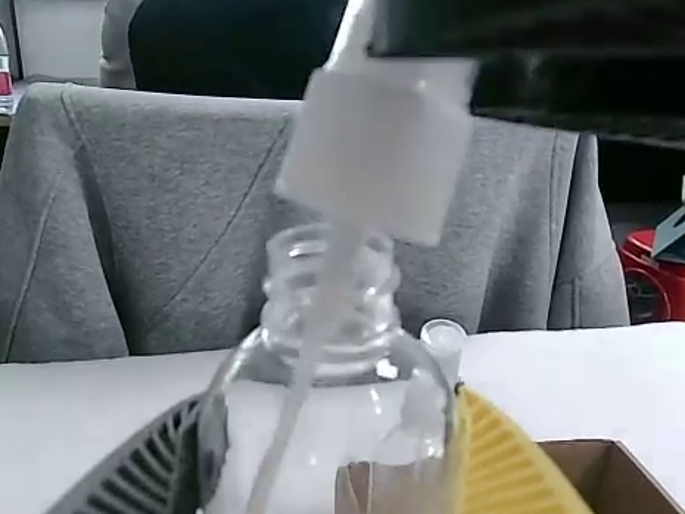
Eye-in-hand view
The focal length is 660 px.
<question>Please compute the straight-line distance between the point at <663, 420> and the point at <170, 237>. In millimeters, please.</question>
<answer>The point at <663, 420> and the point at <170, 237> sit about 372 mm from each other.</answer>
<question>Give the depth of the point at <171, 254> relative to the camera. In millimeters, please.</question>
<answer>The distance between the lens and the point at <171, 254> is 519 mm.</answer>
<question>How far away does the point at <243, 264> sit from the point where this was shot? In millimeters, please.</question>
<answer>The point at <243, 264> has a depth from the camera of 521 mm.</answer>
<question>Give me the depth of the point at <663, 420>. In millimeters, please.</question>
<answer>The point at <663, 420> is at a depth of 450 mm.</answer>
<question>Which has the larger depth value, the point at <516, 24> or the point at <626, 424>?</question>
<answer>From the camera's viewpoint, the farther of the point at <516, 24> and the point at <626, 424> is the point at <626, 424>.</answer>
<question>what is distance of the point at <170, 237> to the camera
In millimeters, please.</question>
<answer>The range from the camera to the point at <170, 237> is 515 mm.</answer>
